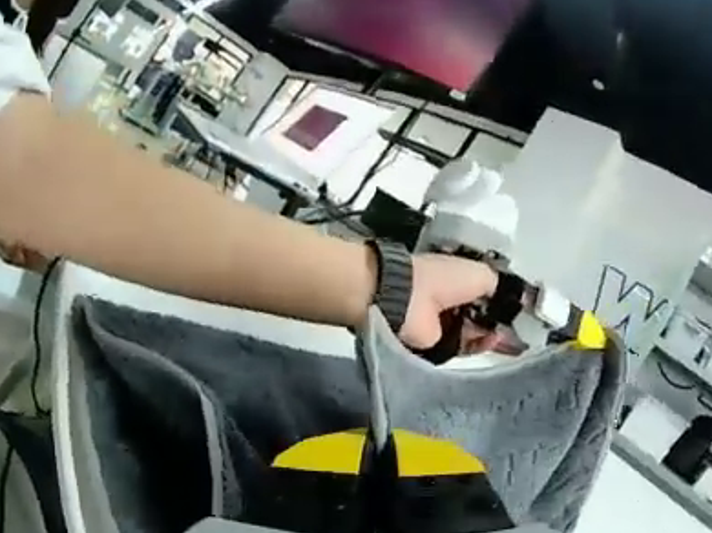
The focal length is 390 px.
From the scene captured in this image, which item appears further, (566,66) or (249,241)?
(566,66)

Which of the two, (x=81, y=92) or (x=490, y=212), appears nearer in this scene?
(x=490, y=212)

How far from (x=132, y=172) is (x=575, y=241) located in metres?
2.838

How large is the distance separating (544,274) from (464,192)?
2585mm

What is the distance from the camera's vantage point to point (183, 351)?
246mm

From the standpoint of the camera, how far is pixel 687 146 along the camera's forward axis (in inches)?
77.24

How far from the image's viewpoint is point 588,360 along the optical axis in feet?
0.888

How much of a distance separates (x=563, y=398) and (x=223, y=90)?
6077 mm

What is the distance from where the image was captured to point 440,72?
640mm

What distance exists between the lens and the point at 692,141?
1871mm

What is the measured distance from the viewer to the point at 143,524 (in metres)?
0.119

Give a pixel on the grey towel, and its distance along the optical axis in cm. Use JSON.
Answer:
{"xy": [176, 391], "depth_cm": 16.6}

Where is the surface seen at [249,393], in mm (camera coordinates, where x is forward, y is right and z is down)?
(247, -73, 87)

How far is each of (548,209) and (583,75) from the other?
1.111 m

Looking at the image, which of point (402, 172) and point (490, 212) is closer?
point (490, 212)

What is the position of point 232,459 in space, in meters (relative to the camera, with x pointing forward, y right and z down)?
(0.163, -0.060, 0.093)

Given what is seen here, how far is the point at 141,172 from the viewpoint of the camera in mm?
176

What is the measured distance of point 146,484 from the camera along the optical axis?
140 millimetres
